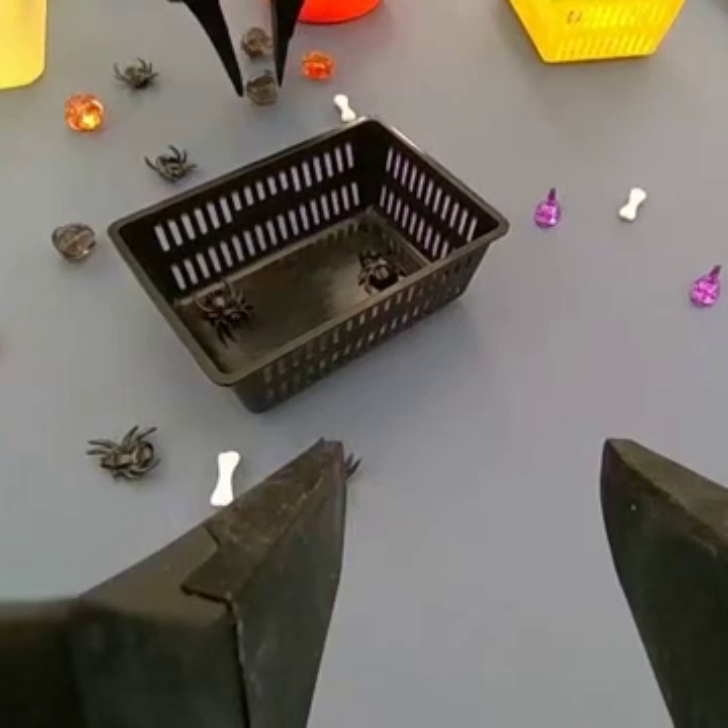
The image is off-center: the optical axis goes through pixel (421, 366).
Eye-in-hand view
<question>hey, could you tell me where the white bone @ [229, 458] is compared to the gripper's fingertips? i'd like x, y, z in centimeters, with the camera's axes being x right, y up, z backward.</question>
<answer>-9.2, -2.4, -18.1</answer>
